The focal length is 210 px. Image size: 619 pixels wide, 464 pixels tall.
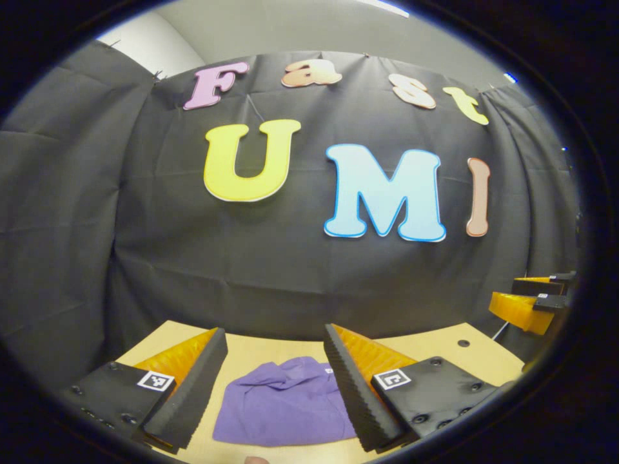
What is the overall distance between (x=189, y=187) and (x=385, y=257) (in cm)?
76.5

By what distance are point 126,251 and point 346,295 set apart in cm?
98.6

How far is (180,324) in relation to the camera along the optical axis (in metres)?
0.554

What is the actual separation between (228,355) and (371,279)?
1.643 feet

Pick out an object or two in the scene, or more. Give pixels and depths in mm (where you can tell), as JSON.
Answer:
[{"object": "black cloth wall", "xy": [276, 258], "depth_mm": 637}, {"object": "tabletop", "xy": [463, 343]}, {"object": "light wooden table", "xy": [256, 351], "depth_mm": 504}, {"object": "purple garment", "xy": [282, 403]}]

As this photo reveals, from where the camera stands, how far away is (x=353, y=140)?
65.0cm

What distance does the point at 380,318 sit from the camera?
0.617 metres

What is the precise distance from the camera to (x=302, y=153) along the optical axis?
26.15 inches

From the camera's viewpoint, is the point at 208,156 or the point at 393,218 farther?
the point at 208,156

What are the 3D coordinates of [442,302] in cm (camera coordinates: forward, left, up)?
(61.5, -51.5, -28.8)

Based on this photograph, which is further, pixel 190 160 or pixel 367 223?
pixel 190 160

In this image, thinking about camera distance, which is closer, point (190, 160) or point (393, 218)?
point (393, 218)

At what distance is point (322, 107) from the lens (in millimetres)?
678

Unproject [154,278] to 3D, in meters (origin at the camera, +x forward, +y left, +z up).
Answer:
(0.671, 0.647, -0.224)

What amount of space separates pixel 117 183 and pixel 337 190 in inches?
43.90

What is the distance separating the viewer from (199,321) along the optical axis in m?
0.642

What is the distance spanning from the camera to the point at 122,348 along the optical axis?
0.613m

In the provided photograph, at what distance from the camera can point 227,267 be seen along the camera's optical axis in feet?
2.127
